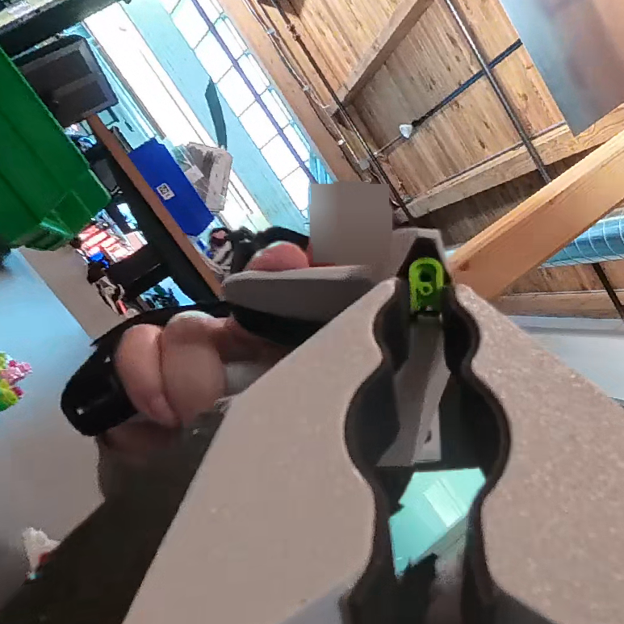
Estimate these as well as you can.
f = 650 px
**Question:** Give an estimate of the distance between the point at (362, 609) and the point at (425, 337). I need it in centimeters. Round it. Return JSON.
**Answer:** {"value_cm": 9}

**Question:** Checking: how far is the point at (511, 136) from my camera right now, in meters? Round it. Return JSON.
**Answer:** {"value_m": 4.68}

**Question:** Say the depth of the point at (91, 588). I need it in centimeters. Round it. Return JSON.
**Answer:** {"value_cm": 7}

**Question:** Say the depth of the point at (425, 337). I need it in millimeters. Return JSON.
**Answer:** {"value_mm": 147}

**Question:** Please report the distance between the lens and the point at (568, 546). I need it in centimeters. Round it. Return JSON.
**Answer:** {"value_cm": 7}

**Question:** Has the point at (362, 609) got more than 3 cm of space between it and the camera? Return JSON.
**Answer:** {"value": true}

